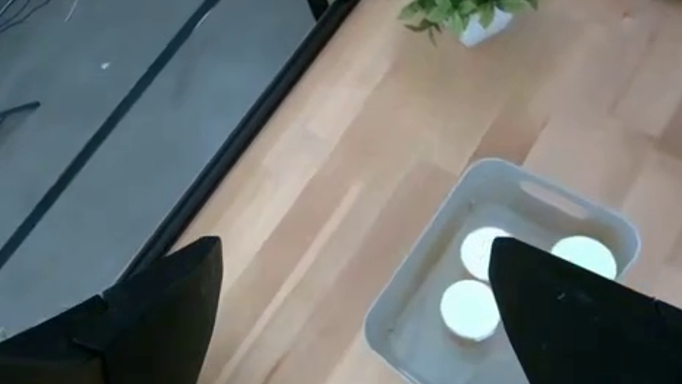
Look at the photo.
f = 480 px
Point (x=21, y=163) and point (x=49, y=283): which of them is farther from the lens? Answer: point (x=21, y=163)
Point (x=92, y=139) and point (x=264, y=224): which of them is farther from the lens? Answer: point (x=92, y=139)
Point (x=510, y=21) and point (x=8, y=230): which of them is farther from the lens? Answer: point (x=8, y=230)
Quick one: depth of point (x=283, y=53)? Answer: 1.85 metres
